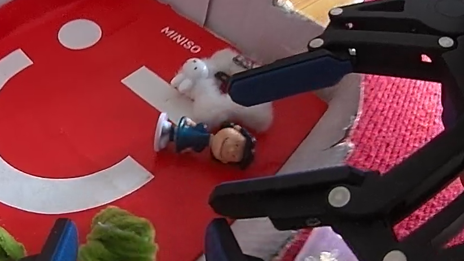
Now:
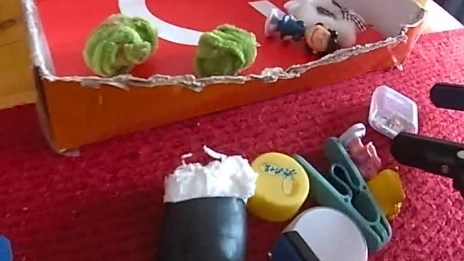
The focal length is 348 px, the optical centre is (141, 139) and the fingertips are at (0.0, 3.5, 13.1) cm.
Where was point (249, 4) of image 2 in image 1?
[123, 84]
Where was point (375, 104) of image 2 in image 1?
[308, 255]
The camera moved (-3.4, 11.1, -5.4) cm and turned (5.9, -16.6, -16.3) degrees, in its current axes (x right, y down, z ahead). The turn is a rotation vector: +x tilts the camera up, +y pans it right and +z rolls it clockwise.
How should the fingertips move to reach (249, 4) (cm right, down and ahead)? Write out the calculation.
Match in image 1: (123, 84)
Lens distortion: too large to triangulate
Estimated depth ≈ 27.0 cm
Right of the camera ≈ 9.2 cm
Down from the camera ≈ -11.4 cm
From the fingertips = (right, down, depth) − fingertips = (9.2, -11.4, 27.0) − (0.0, 3.5, 13.1) = (9.2, -14.9, 13.9) cm
Would closing now pinch that exact spot? no
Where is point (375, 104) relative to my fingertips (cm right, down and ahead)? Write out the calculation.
Match in image 1: (308, 255)
Lens distortion: too large to triangulate
Estimated depth ≈ 17.8 cm
Right of the camera ≈ 14.5 cm
Down from the camera ≈ -2.1 cm
From the fingertips = (right, down, depth) − fingertips = (14.5, -2.1, 17.8) − (0.0, 3.5, 13.1) = (14.5, -5.6, 4.7) cm
Would closing now pinch that exact spot? no
